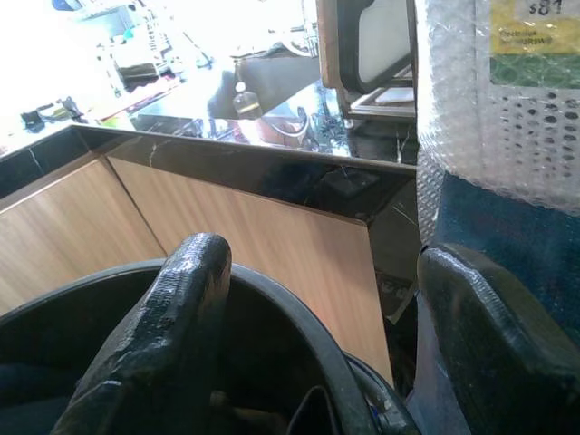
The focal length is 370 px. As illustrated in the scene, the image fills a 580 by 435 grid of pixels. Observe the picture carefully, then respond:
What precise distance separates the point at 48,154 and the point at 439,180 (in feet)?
4.10

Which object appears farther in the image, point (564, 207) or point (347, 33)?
point (347, 33)

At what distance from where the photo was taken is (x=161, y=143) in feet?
2.73

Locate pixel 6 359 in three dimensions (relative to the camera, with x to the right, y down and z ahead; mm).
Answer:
(-195, 97, 248)

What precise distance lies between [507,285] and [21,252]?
1392 mm

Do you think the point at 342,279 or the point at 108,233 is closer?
the point at 342,279

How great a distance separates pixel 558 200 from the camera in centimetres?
18.2

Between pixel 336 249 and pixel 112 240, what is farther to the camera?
pixel 112 240

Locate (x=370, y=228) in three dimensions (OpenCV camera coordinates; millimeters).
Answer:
(105, 17, 512)

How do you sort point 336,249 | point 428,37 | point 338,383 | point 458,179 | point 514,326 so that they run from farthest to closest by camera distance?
point 336,249
point 458,179
point 428,37
point 338,383
point 514,326

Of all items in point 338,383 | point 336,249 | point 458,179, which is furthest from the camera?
point 336,249

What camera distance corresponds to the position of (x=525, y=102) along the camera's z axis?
164 mm

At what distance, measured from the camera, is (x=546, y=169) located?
0.577ft

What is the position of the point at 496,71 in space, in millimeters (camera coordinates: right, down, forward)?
(91, -65, 165)

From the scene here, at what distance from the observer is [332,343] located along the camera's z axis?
0.15 meters

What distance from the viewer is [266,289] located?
0.598 ft

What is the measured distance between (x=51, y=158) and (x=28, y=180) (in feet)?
0.31

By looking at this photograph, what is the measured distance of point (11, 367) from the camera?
24.7cm

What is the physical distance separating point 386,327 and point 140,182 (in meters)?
0.85

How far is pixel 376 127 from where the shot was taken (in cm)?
49.5

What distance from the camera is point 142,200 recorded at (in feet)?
4.04

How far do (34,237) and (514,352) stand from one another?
1.39 meters
